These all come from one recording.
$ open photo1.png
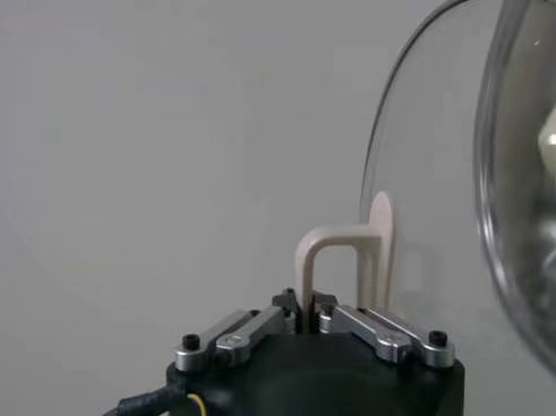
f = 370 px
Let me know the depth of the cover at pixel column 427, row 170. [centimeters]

53.5 centimeters

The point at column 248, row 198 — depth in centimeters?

56.3 centimeters

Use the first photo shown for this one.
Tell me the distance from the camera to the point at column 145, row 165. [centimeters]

58.4 centimeters

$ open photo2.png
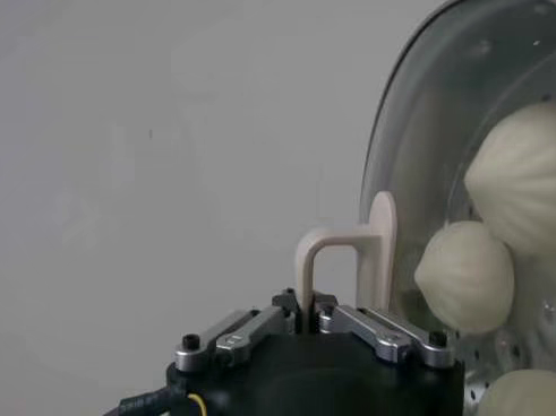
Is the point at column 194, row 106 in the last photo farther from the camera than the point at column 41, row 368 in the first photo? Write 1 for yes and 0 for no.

0

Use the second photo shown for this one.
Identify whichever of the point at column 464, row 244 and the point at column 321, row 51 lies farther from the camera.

the point at column 321, row 51

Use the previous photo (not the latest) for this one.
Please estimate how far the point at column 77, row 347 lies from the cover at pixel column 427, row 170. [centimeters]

61.7 centimeters

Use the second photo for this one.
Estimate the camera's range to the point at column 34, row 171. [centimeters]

48.8 centimeters

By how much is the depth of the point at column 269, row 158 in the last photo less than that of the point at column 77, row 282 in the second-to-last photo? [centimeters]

11.2 centimeters

